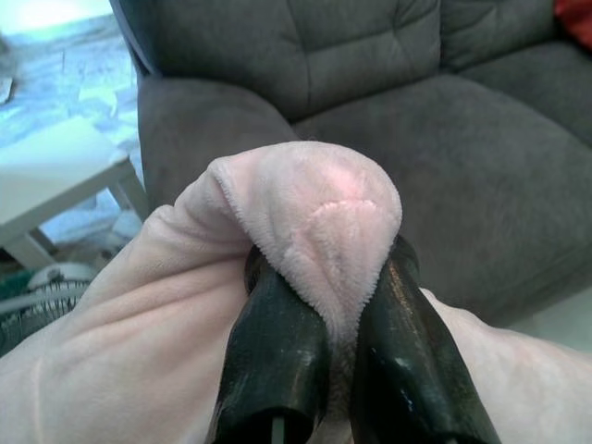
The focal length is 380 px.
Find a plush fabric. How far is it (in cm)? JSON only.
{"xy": [492, 178], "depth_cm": 59.3}
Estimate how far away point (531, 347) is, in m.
0.14
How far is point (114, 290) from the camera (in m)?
0.11
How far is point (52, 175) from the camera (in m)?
0.87
